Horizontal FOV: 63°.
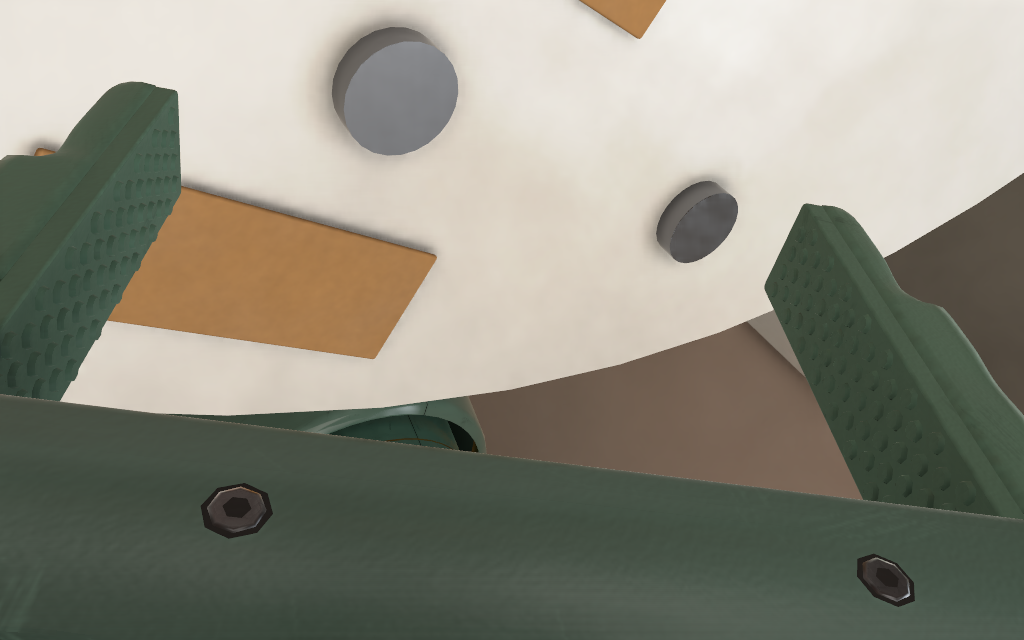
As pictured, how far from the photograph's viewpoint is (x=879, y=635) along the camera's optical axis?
0.203 ft

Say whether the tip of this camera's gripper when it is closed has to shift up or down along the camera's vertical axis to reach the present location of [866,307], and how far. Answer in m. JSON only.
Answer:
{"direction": "down", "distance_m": 0.020}

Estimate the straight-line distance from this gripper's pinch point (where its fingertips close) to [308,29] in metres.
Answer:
0.158

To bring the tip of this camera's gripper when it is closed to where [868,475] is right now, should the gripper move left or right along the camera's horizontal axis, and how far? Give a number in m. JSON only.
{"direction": "right", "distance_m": 0.055}

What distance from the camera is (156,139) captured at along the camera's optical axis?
12.7 cm

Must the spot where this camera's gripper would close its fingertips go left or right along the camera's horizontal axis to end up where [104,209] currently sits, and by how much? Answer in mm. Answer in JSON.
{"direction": "left", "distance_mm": 52}

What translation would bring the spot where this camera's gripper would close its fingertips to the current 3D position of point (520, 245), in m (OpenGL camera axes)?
(0.007, 0.013, -0.241)

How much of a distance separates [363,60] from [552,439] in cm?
99.2

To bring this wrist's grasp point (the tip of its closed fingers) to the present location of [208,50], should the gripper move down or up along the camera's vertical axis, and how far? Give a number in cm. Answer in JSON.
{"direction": "up", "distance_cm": 6.3}

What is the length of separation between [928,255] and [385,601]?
1.520m

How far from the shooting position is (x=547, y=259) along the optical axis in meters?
0.408

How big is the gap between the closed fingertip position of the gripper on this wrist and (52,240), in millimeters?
75

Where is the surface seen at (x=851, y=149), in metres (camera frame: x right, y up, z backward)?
(0.195, 0.098, -0.477)

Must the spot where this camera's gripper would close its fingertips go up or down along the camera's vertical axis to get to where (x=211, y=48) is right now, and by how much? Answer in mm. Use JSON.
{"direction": "up", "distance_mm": 64}

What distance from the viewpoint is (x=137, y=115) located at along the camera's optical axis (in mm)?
127

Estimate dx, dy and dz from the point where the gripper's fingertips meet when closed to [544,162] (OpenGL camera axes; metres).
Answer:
(0.017, 0.047, -0.214)

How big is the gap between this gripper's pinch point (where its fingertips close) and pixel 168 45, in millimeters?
160

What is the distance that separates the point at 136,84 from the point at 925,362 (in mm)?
128

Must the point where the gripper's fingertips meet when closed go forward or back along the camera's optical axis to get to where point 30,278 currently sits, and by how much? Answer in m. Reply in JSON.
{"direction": "back", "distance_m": 0.058}

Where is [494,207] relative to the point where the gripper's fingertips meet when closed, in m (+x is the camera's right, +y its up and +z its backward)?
(-0.005, 0.027, -0.217)
